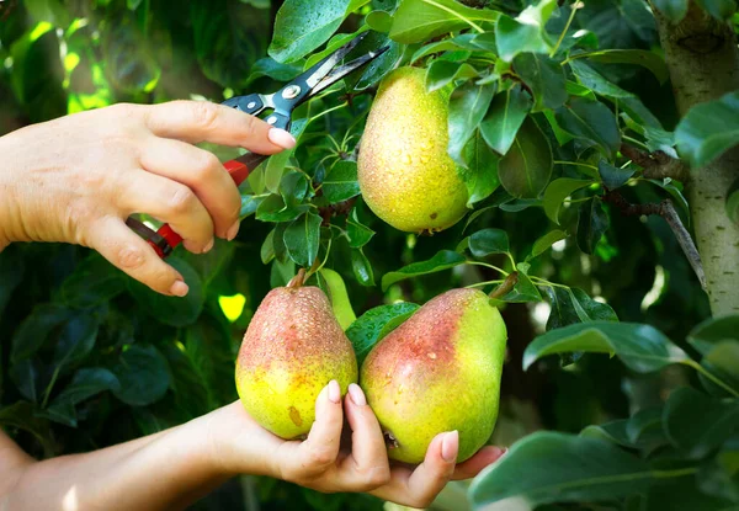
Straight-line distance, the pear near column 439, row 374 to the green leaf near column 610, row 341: 15cm.
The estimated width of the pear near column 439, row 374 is 7cm.
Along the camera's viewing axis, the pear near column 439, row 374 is 74cm out.
